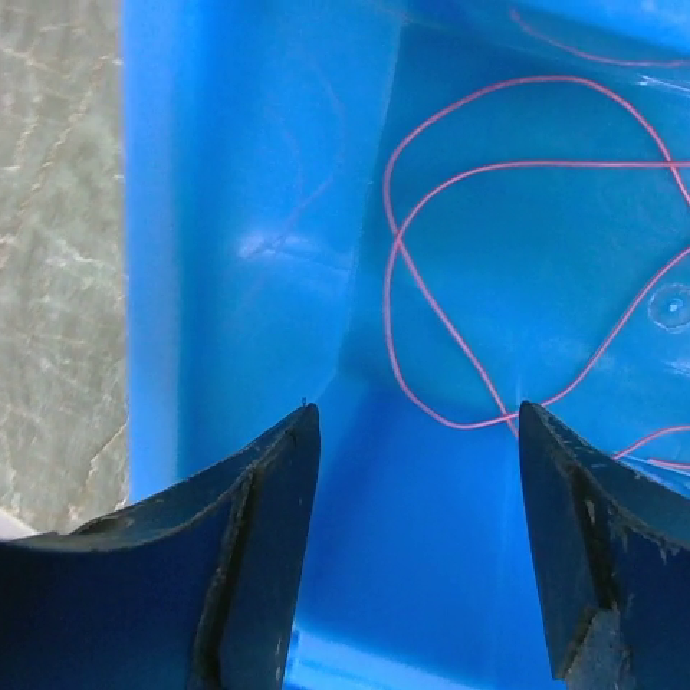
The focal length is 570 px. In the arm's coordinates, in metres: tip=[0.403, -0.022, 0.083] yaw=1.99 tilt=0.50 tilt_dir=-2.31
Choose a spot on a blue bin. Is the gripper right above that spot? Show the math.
Blue bin: pixel (270, 108)
Going straight down, the gripper lands at: (456, 331)
Error right in the image ≈ -0.024 m
Error up in the image ≈ 0.077 m
Image right, in the arm's axes = (cos(yaw), sin(yaw)) = (cos(1.99), sin(1.99)) = (-0.407, 0.913)
Image up, in the arm's axes = (-sin(yaw), cos(yaw)) = (-0.913, -0.407)
Move = error right × image right + error up × image up = -0.024 × (-0.407, 0.913) + 0.077 × (-0.913, -0.407) = (-0.061, -0.053) m
Goal = tip + move = (0.403, -0.022) + (-0.061, -0.053) = (0.342, -0.075) m
Distance to move = √((-0.061)² + (-0.053)²) = 0.081 m
Lined up (within 0.02 m)? 0.081 ≥ 0.02, so no
